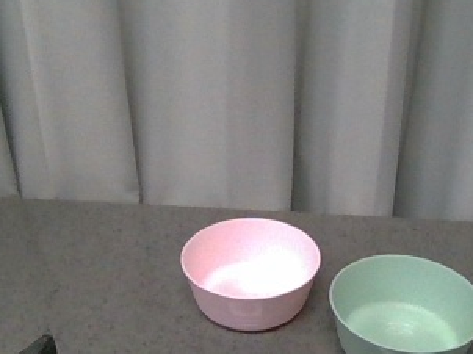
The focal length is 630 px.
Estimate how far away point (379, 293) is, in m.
0.534
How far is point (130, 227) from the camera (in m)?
0.661
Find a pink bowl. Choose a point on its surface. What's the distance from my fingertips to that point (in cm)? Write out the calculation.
Where the fingertips would meet: at (300, 352), depth ~ 10.0 cm
Pink bowl: at (252, 268), depth ~ 58.7 cm
Forward = object depth - fingertip depth = 58.7 - 10.0 = 48.7 cm
Right of the fingertips ~ -0.7 cm
Down from the fingertips ~ 3.0 cm
Distance = sqrt(forward**2 + right**2 + down**2) = sqrt(48.7**2 + (-0.7)**2 + 3.0**2) = 48.8 cm
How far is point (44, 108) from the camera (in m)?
0.643
